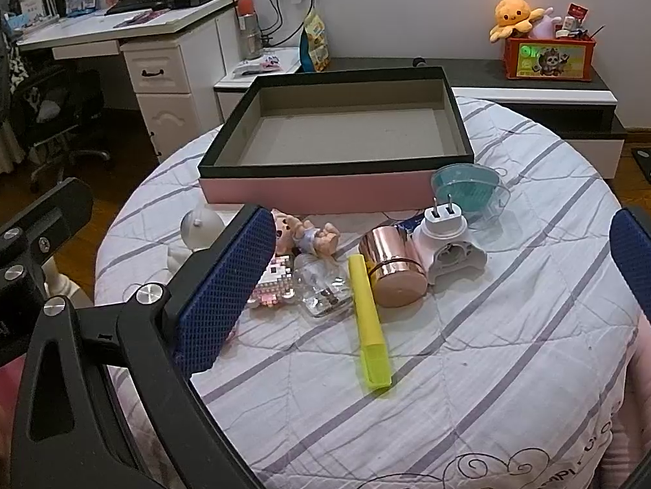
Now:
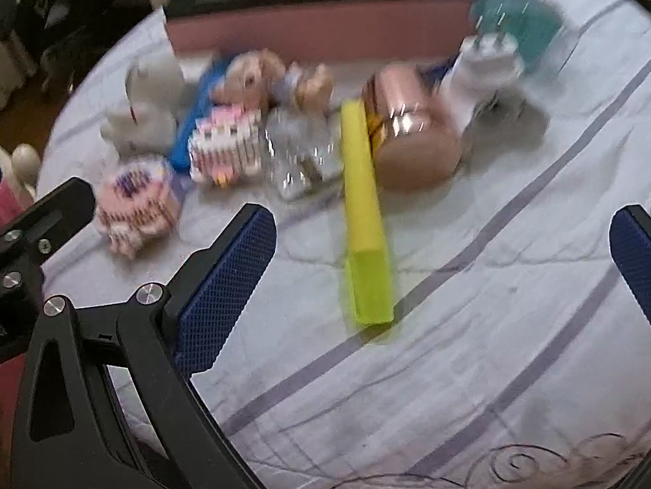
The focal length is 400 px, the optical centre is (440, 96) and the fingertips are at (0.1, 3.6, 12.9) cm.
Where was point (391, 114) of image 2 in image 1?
[382, 262]
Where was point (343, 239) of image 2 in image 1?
[356, 339]
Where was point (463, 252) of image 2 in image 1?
[432, 344]
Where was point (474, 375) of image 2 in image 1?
[443, 413]
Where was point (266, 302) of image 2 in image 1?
[310, 377]
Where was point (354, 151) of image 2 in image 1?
[359, 284]
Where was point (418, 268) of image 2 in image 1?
[404, 354]
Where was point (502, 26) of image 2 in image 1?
[452, 197]
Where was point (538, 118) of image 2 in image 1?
[480, 255]
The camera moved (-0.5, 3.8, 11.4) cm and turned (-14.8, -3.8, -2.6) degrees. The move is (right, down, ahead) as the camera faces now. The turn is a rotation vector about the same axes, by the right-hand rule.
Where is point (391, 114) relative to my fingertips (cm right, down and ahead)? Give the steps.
Same point in image 1: (382, 262)
Lens distortion: too large to triangulate
Estimated depth: about 19.0 cm
Right of the camera = (x - centre x) * depth / focal length = (391 - 440) * 19.0 / 400 = -2.3 cm
Down from the camera = (y - centre y) * depth / focal length = (114 - 96) * 19.0 / 400 = 0.9 cm
From the fingertips = (right, down, depth) - fingertips = (-2.3, 0.9, 19.0) - (0.1, 3.6, 12.9) = (-2.4, -2.7, 6.1) cm
Between the fingers? no
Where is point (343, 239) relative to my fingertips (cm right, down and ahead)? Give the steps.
Same point in image 1: (356, 339)
Lens distortion: too large to triangulate
Estimated depth: about 17.6 cm
Right of the camera: about -4.6 cm
Down from the camera: about 6.8 cm
From the fingertips = (right, down, depth) - fingertips = (-4.6, 6.8, 17.6) - (0.1, 3.6, 12.9) = (-4.7, 3.2, 4.7) cm
Between the fingers? no
